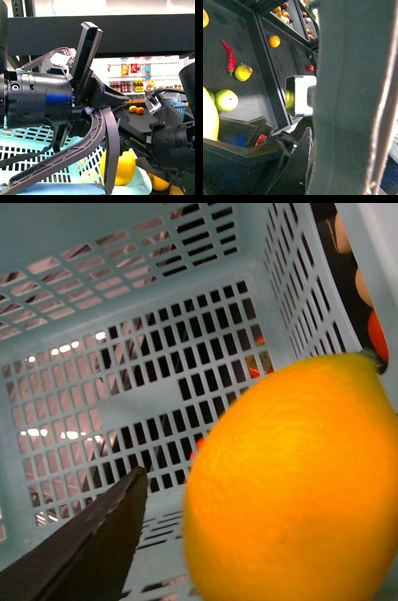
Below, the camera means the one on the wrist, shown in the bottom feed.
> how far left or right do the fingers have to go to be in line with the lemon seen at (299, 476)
Maybe 0.005 meters to the right.
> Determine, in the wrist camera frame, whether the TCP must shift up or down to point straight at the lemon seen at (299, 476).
Head up to aim at the lemon seen at (299, 476).
